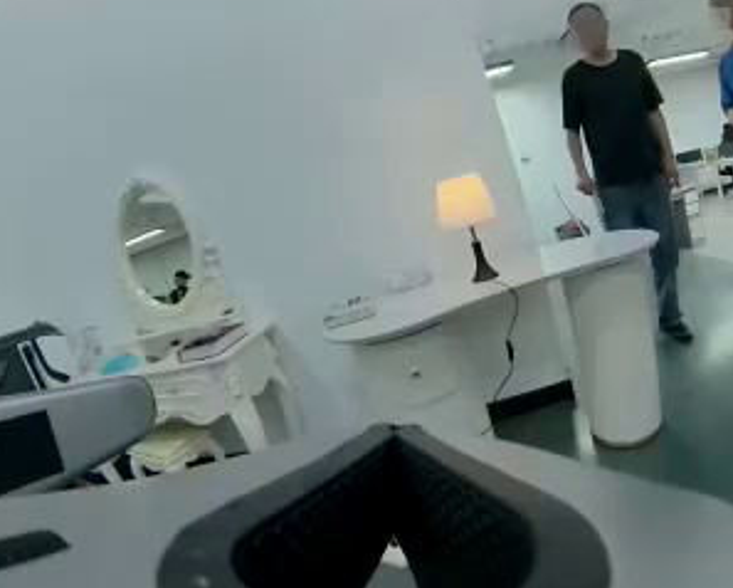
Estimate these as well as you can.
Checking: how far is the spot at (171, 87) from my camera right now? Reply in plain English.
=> The spot at (171, 87) lies at roughly 5.2 feet from the camera.
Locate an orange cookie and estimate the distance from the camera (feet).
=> I don't see the orange cookie anywhere in the frame.
